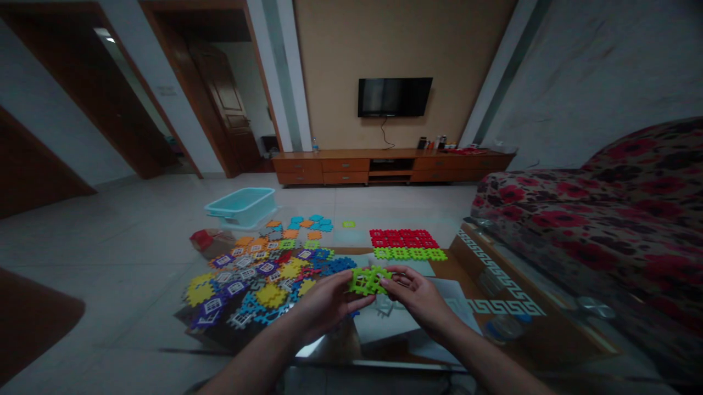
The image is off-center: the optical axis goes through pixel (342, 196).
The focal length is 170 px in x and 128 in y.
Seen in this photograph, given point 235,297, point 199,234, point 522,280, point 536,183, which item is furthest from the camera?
point 199,234

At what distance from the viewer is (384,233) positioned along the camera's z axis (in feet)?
2.126

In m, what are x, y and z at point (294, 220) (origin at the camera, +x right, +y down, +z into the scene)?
(-0.210, 0.141, 0.750)

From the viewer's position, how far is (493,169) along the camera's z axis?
181.9 cm

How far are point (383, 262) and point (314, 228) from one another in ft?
1.001

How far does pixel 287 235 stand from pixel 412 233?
473 millimetres

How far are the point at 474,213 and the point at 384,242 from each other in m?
1.061

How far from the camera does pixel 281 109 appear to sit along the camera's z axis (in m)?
1.770

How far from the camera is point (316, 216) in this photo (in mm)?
787

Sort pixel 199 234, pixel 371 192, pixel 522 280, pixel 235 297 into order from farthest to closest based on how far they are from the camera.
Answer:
pixel 371 192, pixel 199 234, pixel 522 280, pixel 235 297

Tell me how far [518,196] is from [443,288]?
0.757 metres

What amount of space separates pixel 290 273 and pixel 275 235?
8.48 inches

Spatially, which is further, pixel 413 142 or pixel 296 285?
pixel 413 142

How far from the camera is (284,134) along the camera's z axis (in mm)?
1993

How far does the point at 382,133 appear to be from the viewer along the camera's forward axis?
1.958m

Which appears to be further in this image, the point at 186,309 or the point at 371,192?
the point at 371,192

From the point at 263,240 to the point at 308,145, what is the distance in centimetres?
180.0

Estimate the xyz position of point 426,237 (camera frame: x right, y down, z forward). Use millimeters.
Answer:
(306, 195, 619)

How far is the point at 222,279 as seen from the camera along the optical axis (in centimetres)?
47.6

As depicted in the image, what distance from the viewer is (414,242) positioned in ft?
1.939

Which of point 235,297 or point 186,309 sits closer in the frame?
point 235,297

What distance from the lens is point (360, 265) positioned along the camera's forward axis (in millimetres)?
525

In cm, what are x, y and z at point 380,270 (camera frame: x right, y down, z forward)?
(7.2, 18.7, 32.4)
